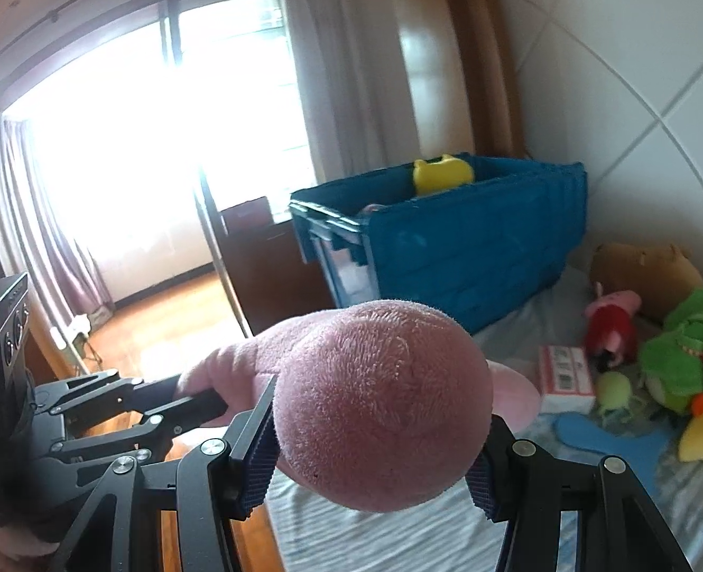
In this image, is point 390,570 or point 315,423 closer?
point 315,423

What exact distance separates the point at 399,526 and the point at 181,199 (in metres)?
3.82

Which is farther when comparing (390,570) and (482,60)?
(482,60)

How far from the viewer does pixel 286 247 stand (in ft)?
5.83

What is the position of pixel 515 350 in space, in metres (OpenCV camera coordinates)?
(0.302, 0.118, 0.542)

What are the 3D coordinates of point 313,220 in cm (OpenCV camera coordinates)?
(-7.0, -12.0, 59.1)

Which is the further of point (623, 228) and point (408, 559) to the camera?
point (623, 228)

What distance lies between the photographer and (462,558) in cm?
25.5

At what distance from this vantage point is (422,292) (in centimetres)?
45.5

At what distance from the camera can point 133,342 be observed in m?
2.64

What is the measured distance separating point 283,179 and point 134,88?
2.57 meters

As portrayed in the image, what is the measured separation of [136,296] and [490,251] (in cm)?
428.6

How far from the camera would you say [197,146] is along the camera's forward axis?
4.756 ft

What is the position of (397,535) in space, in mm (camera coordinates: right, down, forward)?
(51, 300, 305)

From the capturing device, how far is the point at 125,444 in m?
0.11

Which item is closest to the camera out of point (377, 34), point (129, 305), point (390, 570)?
point (390, 570)

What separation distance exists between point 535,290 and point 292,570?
69.1cm

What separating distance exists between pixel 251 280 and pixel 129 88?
2888 mm

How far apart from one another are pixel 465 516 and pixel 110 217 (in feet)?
13.73

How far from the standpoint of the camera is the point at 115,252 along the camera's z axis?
3204 millimetres

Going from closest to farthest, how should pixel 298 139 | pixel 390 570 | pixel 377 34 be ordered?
pixel 390 570 → pixel 377 34 → pixel 298 139

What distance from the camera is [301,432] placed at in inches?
2.91

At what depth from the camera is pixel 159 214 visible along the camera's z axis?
10.717 feet
